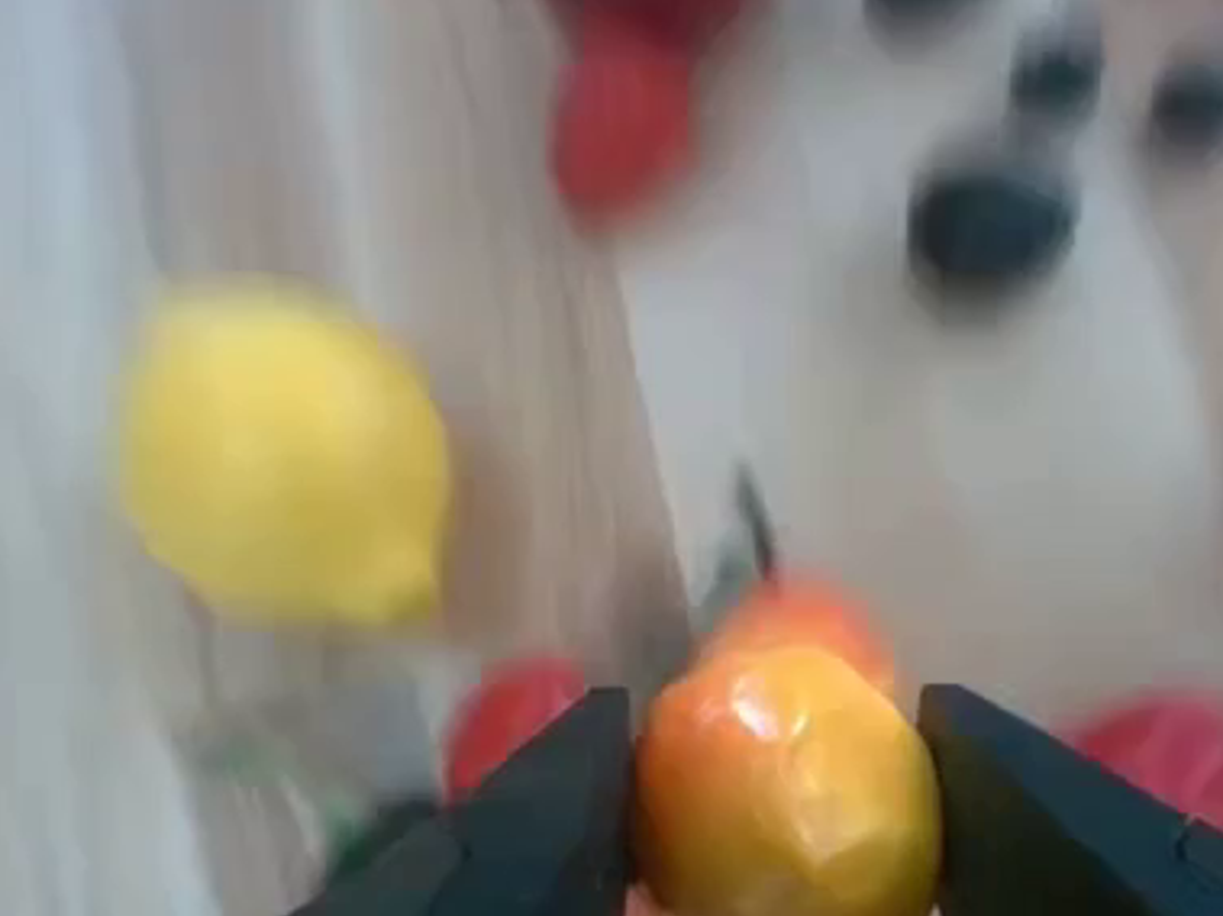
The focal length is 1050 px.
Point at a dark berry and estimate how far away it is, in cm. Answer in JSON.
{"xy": [992, 214], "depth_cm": 16.1}
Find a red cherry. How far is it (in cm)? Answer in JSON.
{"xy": [527, 691], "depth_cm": 14.5}
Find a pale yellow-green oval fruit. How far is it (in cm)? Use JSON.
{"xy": [282, 427], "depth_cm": 13.7}
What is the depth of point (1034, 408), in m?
0.170
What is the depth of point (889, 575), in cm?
16.5
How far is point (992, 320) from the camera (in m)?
0.173
